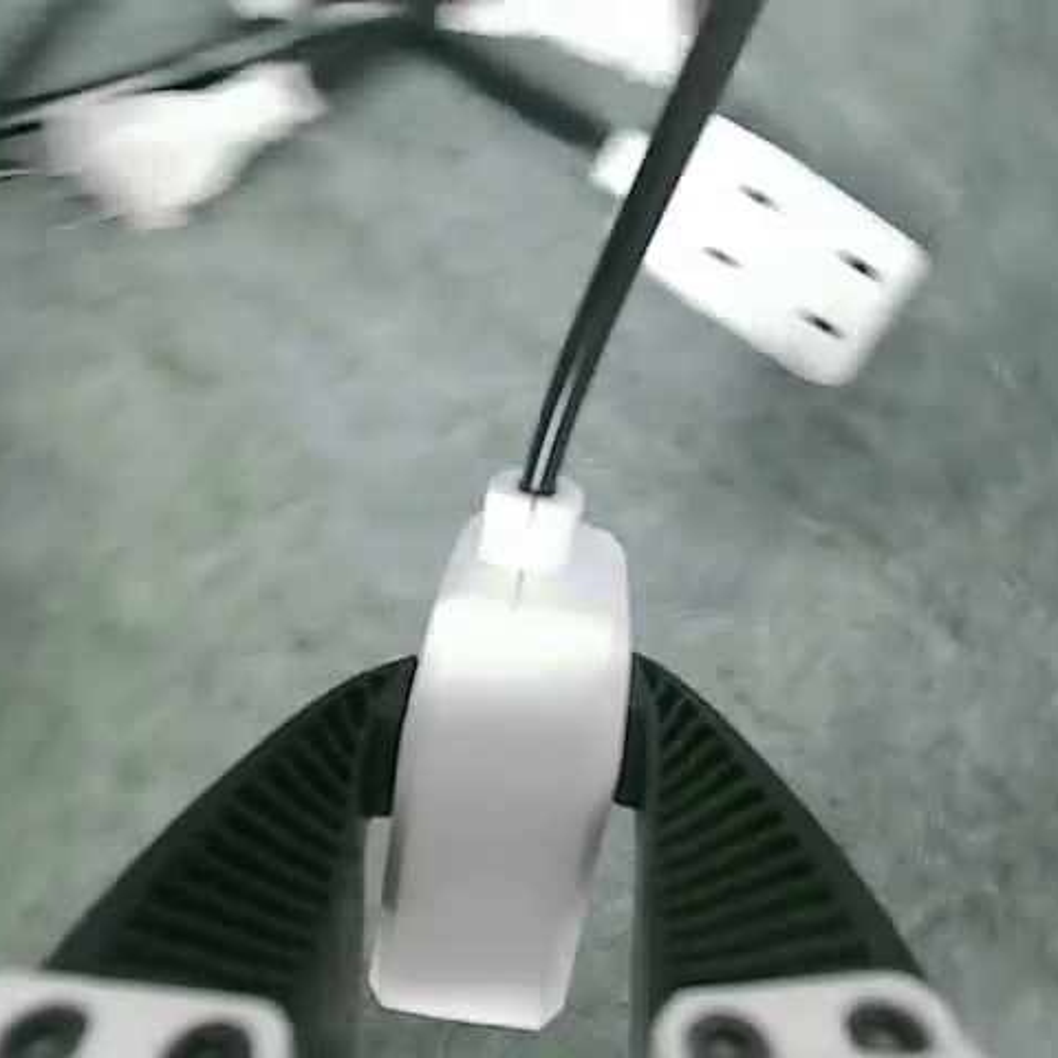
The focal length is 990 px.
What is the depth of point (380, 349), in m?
0.20
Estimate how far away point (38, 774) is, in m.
0.23
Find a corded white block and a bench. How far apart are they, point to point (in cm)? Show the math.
Corded white block: at (508, 748), depth ≈ 11.3 cm
Bench: at (981, 660), depth ≈ 22.4 cm
Difference across the image ≈ 10.0 cm
Depth difference = 22.4 - 11.3 = 11.1 cm
Straight-line distance = √(difference across the image² + depth difference²) = √(10.0² + 11.1²) = 14.9 cm
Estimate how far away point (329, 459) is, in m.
0.20
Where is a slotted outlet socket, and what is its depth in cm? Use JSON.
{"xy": [772, 245], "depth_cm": 19.4}
